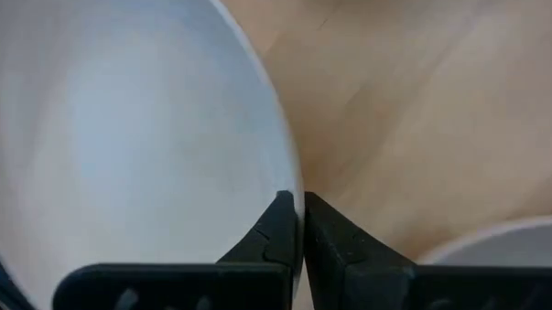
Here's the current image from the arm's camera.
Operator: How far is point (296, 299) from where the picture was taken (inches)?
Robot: 6.3
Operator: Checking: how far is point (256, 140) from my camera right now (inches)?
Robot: 4.7
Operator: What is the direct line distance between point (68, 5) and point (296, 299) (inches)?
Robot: 7.3
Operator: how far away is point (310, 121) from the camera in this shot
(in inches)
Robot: 5.7
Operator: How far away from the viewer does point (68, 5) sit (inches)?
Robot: 5.3
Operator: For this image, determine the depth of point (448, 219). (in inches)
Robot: 5.5
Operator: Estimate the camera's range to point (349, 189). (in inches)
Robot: 5.7
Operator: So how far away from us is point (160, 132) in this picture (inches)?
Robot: 5.8
